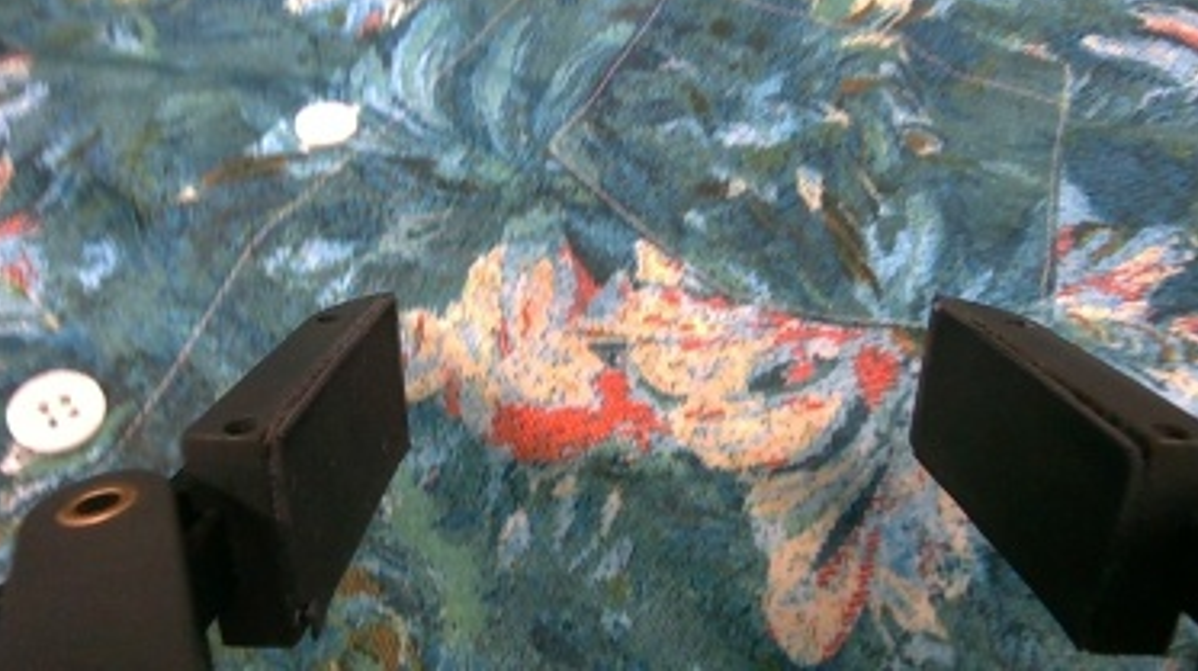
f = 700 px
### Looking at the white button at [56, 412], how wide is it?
I'd estimate 1.7 cm.

